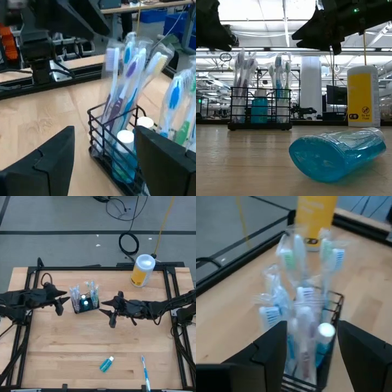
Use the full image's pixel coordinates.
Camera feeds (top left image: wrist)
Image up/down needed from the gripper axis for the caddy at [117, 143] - down
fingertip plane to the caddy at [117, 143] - 0.117 m
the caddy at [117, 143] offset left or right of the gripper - right by 0.031 m
